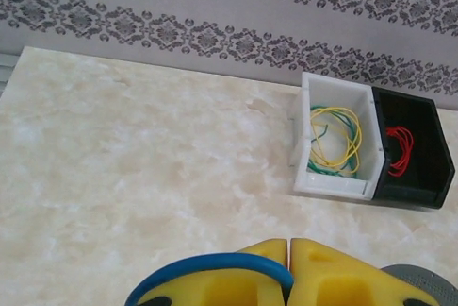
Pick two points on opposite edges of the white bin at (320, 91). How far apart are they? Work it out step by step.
True size ≈ 18.4 cm
Edge pixels: (329, 195), (343, 81)
Apparent size = √((343 - 329)² + (195 - 81)²) = 115 px
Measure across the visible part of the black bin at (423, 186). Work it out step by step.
True size ≈ 18.2 cm
Edge pixels: (413, 96), (413, 204)
Apparent size = 204 - 96 = 108 px
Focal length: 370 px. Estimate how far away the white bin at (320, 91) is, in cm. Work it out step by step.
Distance = focal length · true size / apparent size = 370 · 18.4 / 115 = 59.2 cm
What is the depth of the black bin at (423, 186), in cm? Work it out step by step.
Distance = focal length · true size / apparent size = 370 · 18.2 / 108 = 62.4 cm
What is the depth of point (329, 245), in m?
0.52
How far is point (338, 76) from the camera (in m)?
0.67
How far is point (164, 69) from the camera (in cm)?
60.9
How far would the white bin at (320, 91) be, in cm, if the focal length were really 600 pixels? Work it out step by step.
Distance = focal length · true size / apparent size = 600 · 18.4 / 115 = 96.0 cm
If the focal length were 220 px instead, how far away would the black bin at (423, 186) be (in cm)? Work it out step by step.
Distance = focal length · true size / apparent size = 220 · 18.2 / 108 = 37.1 cm
